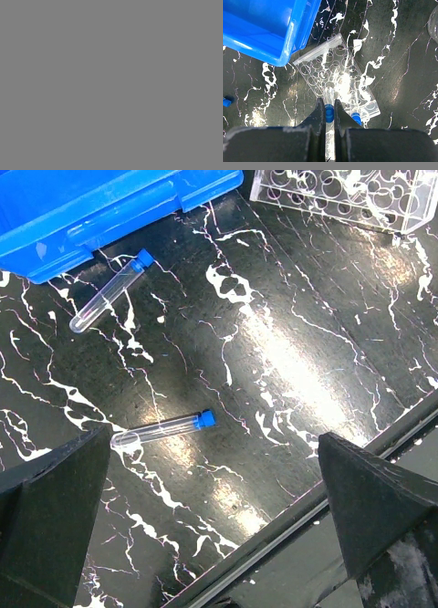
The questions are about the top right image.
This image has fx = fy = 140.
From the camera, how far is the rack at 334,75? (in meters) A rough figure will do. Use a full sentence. The camera sees the rack at 334,75 at a depth of 0.24m.
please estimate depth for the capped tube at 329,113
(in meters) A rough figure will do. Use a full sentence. The distance from the camera to the capped tube at 329,113 is 0.13m.
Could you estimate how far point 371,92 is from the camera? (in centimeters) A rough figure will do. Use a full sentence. Point 371,92 appears at a camera distance of 24cm.
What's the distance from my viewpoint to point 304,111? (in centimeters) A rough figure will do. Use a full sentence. The distance from the camera to point 304,111 is 27cm.
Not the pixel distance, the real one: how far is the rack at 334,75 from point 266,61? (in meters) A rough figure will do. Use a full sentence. Measured point to point, the rack at 334,75 and point 266,61 are 0.11m apart.
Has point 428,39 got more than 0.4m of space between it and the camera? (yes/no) No
